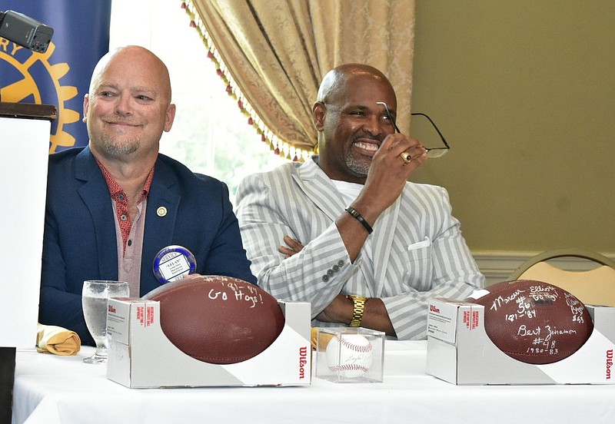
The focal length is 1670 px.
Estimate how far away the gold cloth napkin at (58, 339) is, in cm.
279.2
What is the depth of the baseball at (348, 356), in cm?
263.8
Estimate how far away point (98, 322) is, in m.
2.742
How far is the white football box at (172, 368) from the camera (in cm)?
251.8
